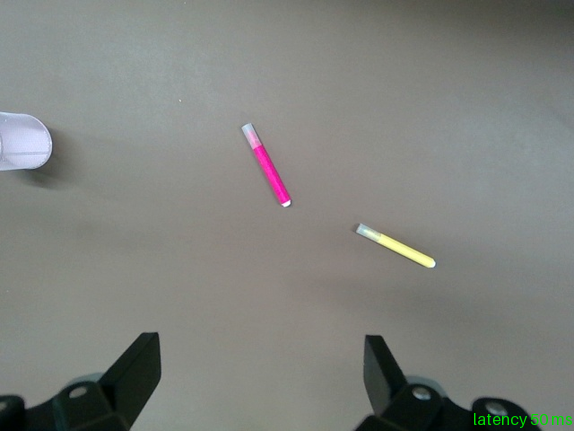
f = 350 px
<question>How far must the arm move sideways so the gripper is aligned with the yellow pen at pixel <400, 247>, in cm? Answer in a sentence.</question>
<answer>That's 18.3 centimetres to the right.</answer>
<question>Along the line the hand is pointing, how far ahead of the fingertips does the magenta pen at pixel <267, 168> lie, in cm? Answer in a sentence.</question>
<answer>That'd be 36.1 centimetres.</answer>
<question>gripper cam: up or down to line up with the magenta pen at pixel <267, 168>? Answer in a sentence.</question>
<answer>Go up.</answer>
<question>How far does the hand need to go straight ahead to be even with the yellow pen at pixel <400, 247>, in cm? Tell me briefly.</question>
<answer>36.2 centimetres more.</answer>
